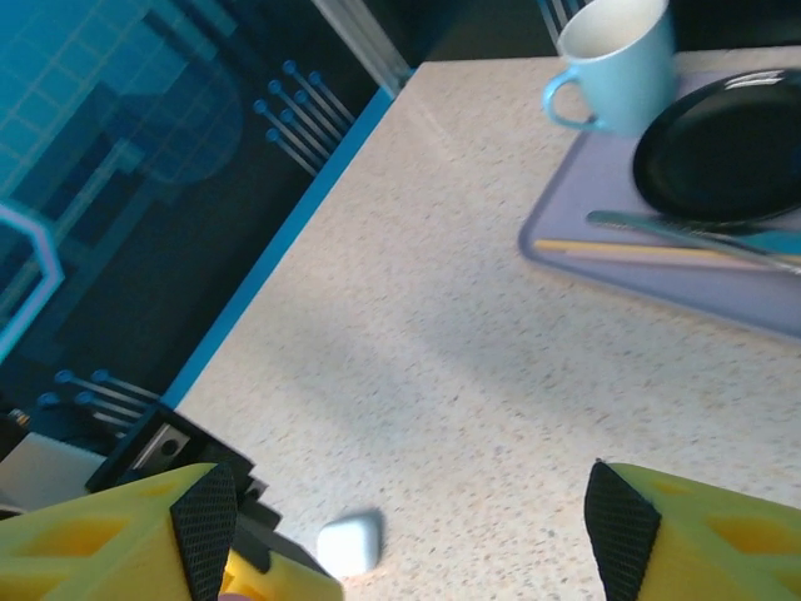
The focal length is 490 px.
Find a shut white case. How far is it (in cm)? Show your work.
Pixel: (347, 545)
Edges: (317, 552), (383, 538)
Apparent size = √((383 − 317)² + (552 − 538)²) = 67 px
True size ≈ 6.1 cm
Depth = focal length × true size / apparent size = 490 × 6.1 / 67 = 44.6 cm
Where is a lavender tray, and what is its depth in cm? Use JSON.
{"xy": [581, 199], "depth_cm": 45.7}
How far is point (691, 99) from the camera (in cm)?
41.4
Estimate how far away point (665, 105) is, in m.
0.428
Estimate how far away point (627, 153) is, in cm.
45.0
